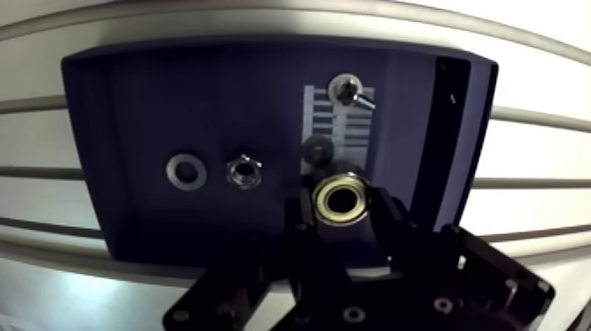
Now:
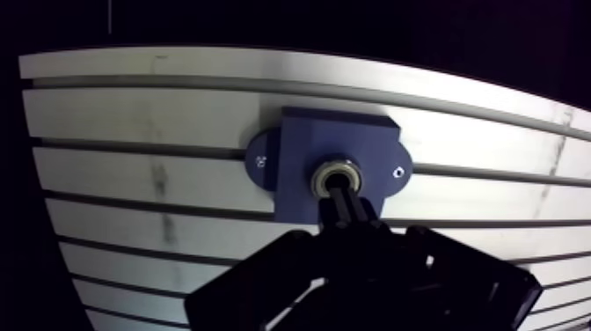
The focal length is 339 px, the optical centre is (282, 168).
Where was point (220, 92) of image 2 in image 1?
out of view
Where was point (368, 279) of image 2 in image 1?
on the gripper
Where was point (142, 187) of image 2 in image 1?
out of view
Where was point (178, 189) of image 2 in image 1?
out of view
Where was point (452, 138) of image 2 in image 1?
out of view
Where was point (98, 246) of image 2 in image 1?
out of view
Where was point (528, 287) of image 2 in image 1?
on the gripper
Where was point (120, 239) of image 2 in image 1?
out of view
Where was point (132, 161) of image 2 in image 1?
out of view
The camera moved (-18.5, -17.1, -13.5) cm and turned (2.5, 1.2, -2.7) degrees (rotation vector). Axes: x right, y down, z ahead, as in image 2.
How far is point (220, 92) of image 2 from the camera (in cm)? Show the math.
In image 1: out of view, so can't triangulate
Estimated depth ≈ 21.7 cm
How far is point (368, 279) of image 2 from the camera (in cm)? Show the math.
In image 1: it moves with the camera, so can't triangulate
Estimated depth ≈ 10.2 cm
